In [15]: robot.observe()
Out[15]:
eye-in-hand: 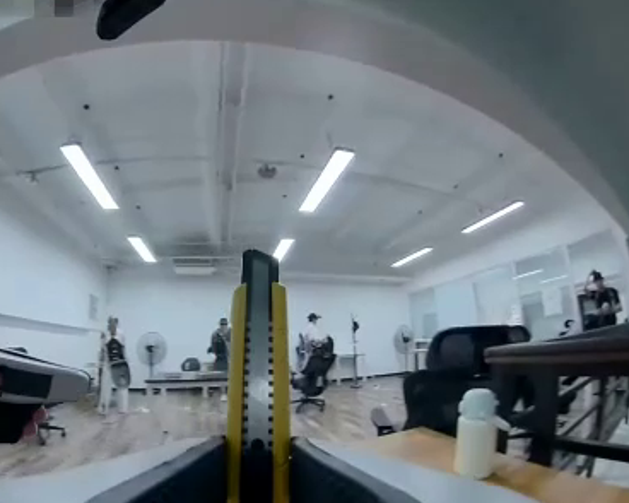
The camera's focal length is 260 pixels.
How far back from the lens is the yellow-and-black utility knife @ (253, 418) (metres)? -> 0.09 m
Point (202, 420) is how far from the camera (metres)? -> 2.74 m
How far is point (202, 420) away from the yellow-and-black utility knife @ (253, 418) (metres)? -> 3.71 m
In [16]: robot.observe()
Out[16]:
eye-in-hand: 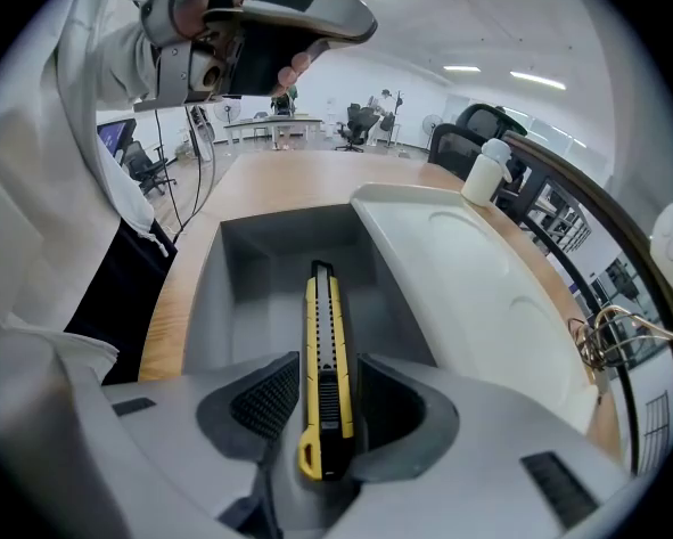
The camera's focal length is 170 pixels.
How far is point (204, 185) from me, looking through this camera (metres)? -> 1.93 m
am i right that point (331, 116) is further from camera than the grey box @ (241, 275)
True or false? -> true
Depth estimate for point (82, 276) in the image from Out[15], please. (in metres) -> 3.65 m
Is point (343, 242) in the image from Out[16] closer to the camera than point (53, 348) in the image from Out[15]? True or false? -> true
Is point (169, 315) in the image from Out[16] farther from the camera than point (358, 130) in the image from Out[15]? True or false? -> false
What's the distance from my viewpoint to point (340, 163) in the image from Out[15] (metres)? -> 2.69 m
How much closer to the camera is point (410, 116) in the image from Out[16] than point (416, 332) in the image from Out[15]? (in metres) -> 2.23 m
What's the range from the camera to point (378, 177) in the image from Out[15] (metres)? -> 4.08 m
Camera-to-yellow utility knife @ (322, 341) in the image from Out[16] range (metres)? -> 0.12 m
